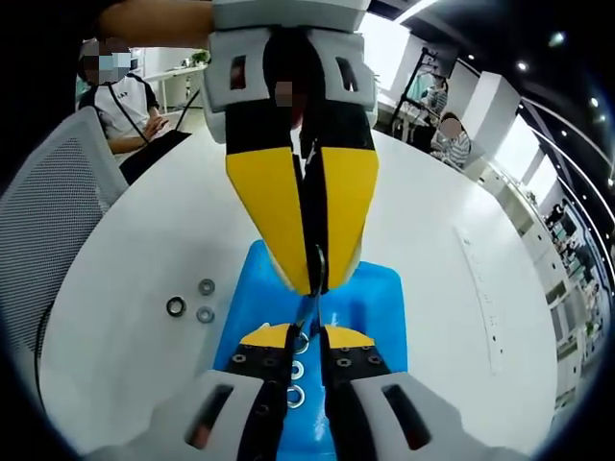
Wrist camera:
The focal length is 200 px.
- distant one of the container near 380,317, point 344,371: the container near 380,317
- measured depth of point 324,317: 6.8 inches
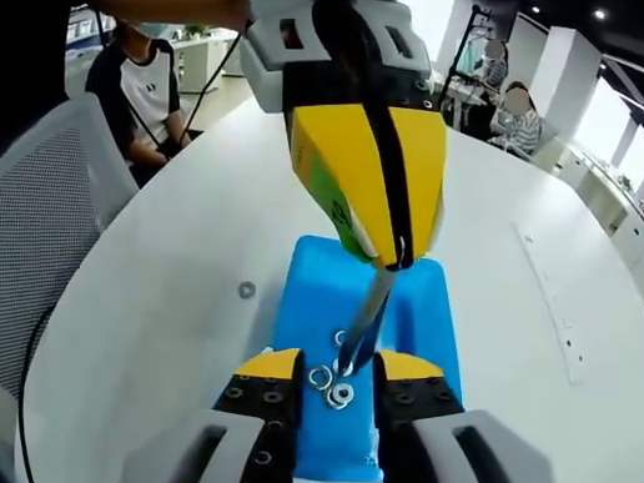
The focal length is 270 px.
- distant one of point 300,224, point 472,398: point 300,224
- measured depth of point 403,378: 3.2 inches
